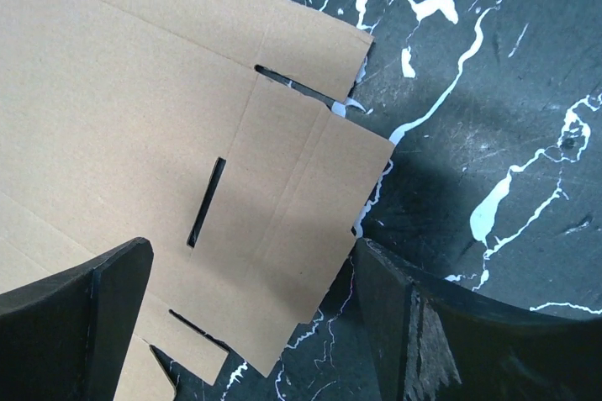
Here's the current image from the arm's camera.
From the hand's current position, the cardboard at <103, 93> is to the left.
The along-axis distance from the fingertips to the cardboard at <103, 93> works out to 81 mm.
